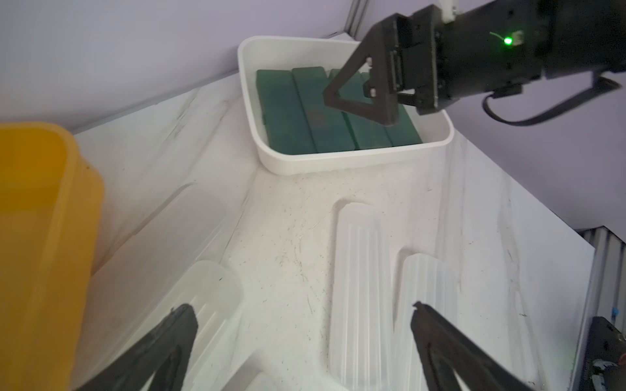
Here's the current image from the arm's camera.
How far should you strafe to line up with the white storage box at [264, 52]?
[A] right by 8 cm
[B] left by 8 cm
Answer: B
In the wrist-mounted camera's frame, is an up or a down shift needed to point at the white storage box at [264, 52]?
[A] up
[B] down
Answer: A
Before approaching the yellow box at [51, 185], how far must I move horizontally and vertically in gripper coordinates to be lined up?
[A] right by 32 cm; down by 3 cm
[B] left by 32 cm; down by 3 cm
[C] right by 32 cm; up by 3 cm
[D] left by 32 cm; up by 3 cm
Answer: B
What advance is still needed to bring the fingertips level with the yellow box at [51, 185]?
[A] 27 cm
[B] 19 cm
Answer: B
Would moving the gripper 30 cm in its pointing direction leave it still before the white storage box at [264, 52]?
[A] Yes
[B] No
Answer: A
